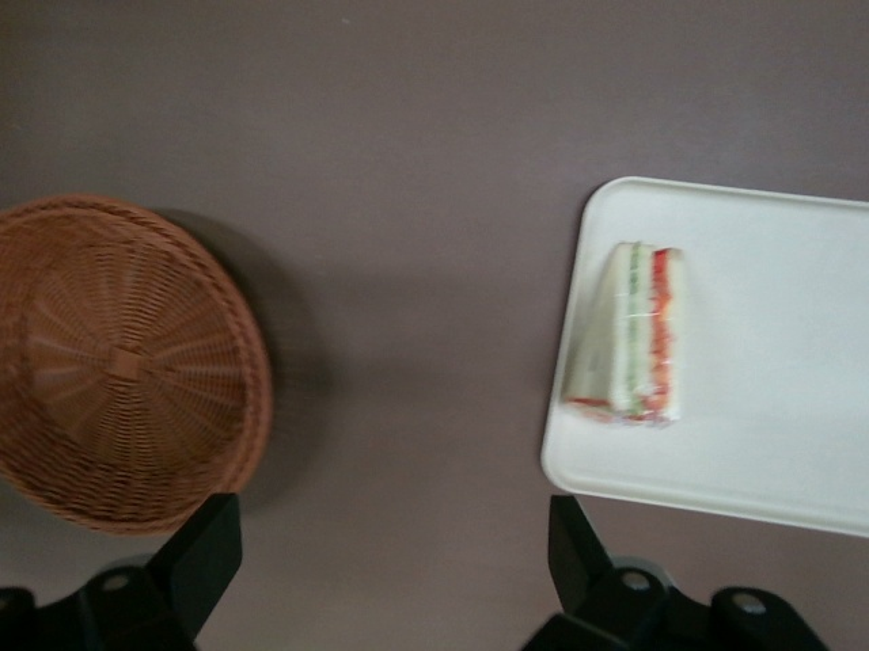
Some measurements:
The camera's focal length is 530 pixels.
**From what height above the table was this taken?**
17.3 in.

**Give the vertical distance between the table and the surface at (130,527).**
2.1 in.

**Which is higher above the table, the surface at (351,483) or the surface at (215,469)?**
The surface at (215,469).

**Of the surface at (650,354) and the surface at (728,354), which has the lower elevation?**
The surface at (728,354).

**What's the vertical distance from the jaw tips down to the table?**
11.5 in.

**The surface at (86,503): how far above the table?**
1.6 in.

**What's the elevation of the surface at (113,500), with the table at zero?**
1.3 in.

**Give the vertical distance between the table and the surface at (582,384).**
0.6 in.

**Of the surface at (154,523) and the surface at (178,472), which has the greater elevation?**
The surface at (154,523).

